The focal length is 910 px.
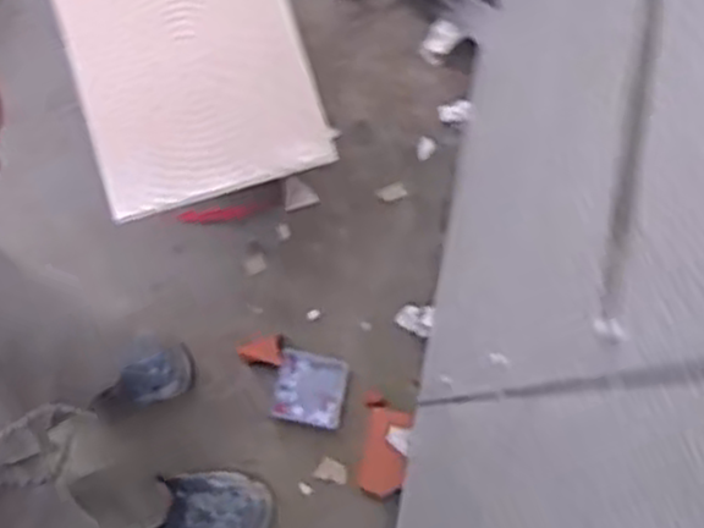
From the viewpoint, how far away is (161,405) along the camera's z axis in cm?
141.4

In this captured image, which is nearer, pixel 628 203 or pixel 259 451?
pixel 628 203

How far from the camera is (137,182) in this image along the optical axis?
115.5 centimetres

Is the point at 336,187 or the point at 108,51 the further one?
the point at 336,187

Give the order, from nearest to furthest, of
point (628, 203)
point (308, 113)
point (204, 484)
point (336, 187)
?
point (628, 203) → point (308, 113) → point (204, 484) → point (336, 187)

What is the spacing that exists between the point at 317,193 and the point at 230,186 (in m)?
0.372

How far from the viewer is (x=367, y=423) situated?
145.0 cm

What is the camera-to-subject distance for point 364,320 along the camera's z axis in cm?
148.3

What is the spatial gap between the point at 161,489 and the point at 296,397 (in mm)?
252

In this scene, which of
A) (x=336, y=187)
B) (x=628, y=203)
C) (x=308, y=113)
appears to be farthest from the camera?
(x=336, y=187)

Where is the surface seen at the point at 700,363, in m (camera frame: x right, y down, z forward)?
(0.153, 0.044, 0.405)

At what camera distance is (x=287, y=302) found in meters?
1.489

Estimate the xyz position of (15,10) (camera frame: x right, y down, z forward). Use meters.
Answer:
(-0.595, -0.449, 1.578)

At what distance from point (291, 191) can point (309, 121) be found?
33.1 centimetres

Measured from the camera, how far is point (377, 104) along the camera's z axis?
1.550m

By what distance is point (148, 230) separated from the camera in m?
1.480

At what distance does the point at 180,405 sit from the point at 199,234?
28.2cm

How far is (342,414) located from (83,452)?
0.406 m

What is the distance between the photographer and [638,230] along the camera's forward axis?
53.0 centimetres

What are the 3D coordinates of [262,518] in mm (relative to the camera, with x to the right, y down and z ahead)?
(-138, 392, 1387)

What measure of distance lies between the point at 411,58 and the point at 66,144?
1.974 feet

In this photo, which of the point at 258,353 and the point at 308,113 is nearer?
the point at 308,113

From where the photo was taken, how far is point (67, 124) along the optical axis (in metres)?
1.506
